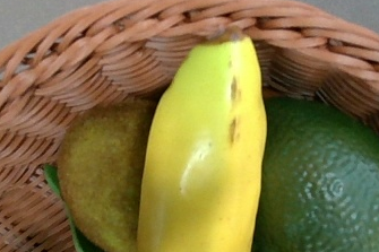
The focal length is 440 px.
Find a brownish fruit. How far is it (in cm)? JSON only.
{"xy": [101, 174], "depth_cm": 16.2}
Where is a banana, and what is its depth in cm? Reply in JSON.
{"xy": [198, 185], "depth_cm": 12.8}
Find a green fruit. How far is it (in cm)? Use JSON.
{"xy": [336, 194], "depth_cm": 14.8}
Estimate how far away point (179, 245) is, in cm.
13.2
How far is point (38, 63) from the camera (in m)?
0.147
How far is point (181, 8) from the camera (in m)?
0.140
